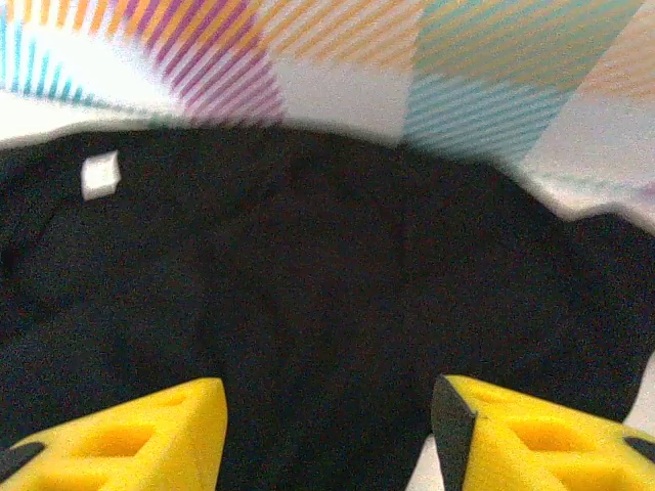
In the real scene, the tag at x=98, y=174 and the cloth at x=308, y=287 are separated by 19.6cm, point to point.
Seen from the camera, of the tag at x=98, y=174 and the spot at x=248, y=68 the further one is the tag at x=98, y=174.
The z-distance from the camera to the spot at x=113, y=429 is 7.1cm.
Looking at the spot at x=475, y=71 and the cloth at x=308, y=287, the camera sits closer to the spot at x=475, y=71.
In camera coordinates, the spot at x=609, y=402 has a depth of 23.9cm.
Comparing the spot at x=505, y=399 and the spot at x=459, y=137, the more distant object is the spot at x=459, y=137.
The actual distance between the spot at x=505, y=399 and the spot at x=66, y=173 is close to 35.8cm.
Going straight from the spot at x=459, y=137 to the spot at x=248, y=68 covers 14.8cm.
